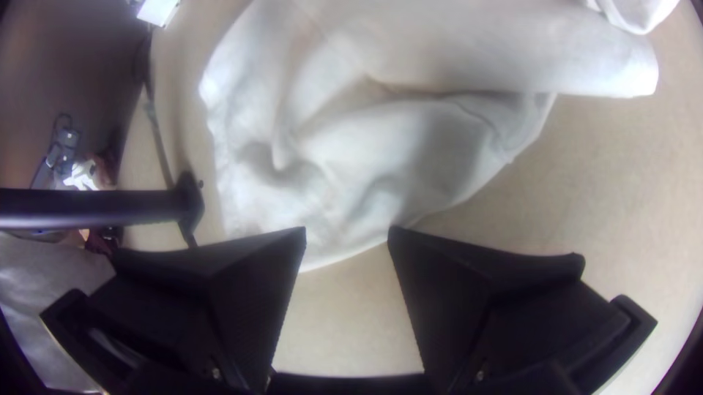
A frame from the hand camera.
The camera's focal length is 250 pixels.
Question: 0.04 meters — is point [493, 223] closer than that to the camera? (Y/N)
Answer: N

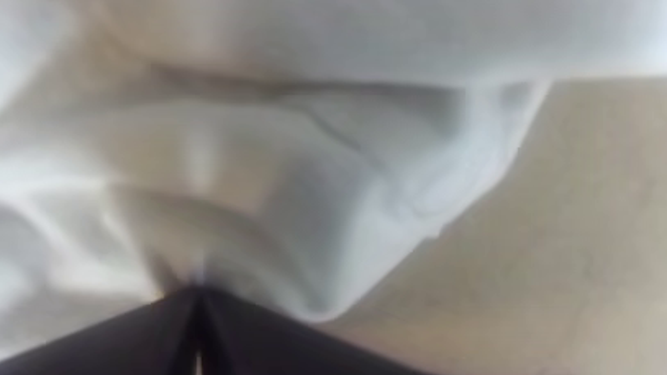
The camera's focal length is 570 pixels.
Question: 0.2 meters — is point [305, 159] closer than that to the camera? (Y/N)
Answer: Y

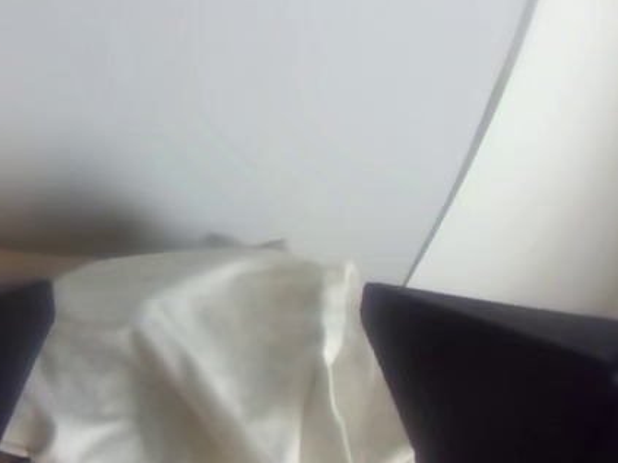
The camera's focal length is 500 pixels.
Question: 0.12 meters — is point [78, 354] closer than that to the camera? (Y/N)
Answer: N

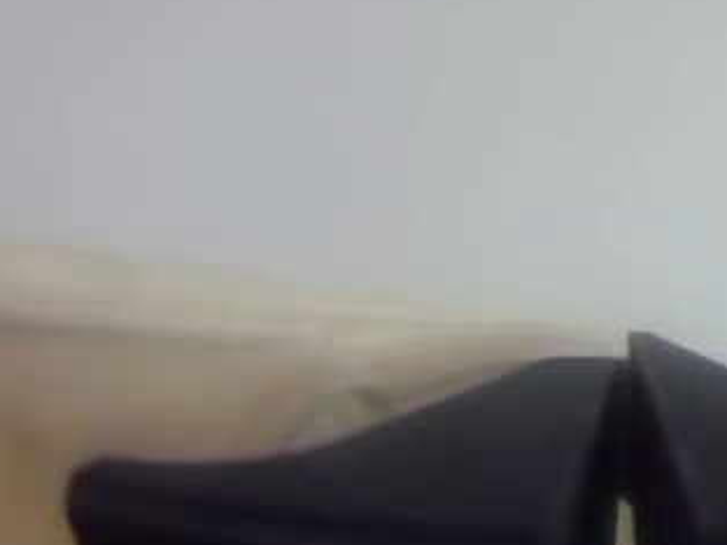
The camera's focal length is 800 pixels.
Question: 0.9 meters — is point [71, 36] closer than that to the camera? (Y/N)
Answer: Y

